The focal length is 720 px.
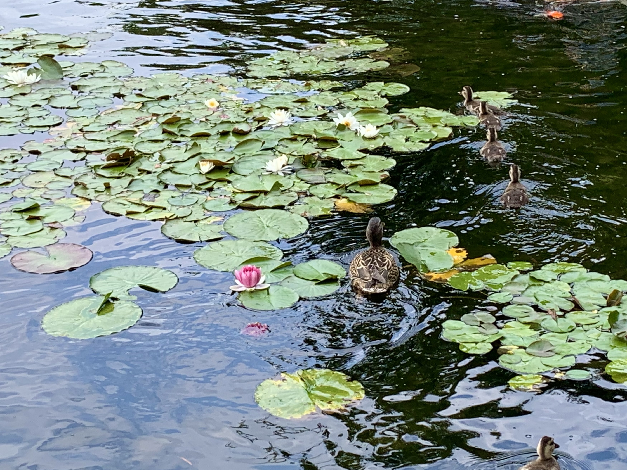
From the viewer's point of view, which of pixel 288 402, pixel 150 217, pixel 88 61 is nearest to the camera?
pixel 288 402

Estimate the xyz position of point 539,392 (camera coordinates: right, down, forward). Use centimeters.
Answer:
(143, 100, 457)

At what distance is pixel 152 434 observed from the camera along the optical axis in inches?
176

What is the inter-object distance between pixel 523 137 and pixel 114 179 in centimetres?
458

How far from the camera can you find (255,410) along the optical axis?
181 inches

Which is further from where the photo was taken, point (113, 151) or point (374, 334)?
point (113, 151)

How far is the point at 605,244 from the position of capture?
20.2 feet

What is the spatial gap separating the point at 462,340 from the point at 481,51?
7.32 m

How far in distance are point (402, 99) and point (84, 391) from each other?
6102 mm

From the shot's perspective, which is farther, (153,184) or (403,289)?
(153,184)

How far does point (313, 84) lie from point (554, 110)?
3.25 meters

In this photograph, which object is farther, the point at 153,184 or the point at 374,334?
the point at 153,184

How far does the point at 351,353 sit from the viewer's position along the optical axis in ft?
16.5

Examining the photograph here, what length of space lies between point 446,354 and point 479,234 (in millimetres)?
1820

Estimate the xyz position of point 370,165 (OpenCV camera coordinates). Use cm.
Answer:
(62, -75, 776)

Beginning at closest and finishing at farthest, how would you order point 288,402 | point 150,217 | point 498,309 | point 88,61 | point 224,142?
point 288,402 → point 498,309 → point 150,217 → point 224,142 → point 88,61

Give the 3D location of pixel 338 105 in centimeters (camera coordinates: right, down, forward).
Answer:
(32, -168, 931)

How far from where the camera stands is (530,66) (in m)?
10.5

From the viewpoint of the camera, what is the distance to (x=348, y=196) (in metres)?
7.14

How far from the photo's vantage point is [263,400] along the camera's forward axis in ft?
15.2

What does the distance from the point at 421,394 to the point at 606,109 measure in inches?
225

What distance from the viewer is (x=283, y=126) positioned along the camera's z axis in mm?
8656

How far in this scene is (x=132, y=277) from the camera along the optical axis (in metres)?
5.97
